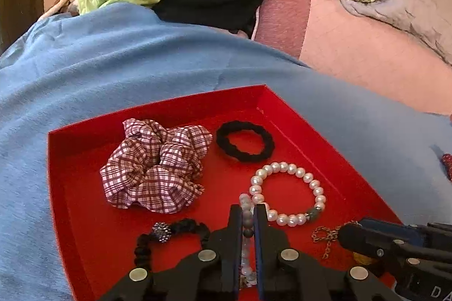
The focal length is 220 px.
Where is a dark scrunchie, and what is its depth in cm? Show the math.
Location: (235, 126)
Opposite edges: (216, 132), (273, 151)
Apparent span = √((273 − 216)² + (151 − 132)²) = 60 px
True span ≈ 5.9 cm
Depth = focal length × true span ÷ apparent span = 220 × 5.9 ÷ 60 = 21.6 cm
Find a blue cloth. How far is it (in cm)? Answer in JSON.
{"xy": [114, 57], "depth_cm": 24.9}
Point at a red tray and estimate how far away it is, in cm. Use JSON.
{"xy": [96, 234], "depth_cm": 12.1}
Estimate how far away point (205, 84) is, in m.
0.279
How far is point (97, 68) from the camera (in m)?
0.231
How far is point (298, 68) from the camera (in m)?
0.418
